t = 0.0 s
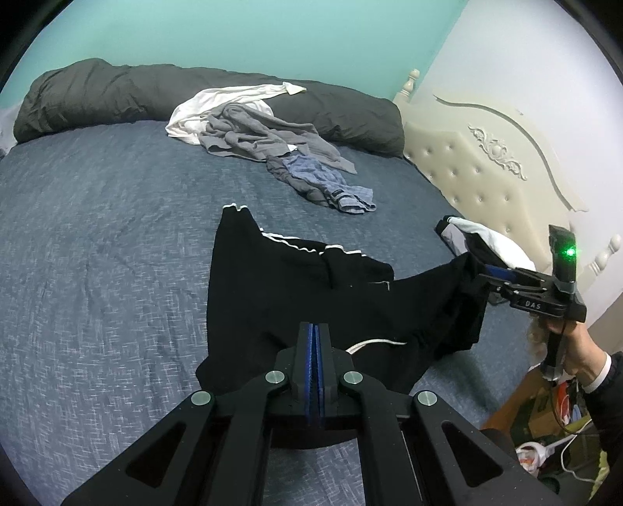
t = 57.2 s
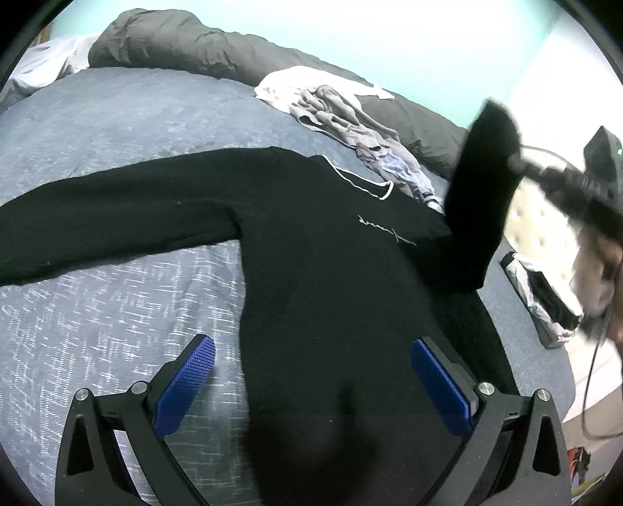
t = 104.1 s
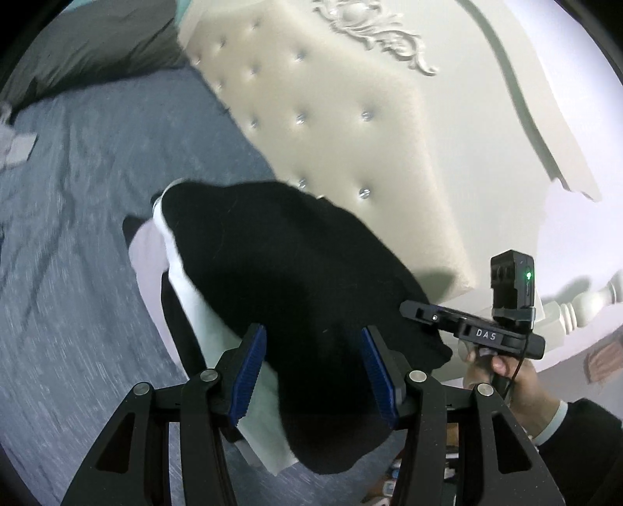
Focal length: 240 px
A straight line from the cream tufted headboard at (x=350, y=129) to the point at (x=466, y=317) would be 14 inches long.
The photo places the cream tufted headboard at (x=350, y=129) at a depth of 14 inches.
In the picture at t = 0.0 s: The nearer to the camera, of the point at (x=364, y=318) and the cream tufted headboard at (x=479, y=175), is the point at (x=364, y=318).
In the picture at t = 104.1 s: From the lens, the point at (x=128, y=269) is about 11 inches away.
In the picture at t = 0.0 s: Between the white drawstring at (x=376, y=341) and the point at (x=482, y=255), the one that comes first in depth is the white drawstring at (x=376, y=341).
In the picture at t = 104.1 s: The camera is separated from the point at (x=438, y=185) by 13 inches.
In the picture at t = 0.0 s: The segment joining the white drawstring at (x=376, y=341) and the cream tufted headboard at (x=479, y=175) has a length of 40 inches.
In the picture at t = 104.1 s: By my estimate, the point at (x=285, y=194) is 10 inches from the camera.
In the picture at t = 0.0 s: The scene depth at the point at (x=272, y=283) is 14 inches.
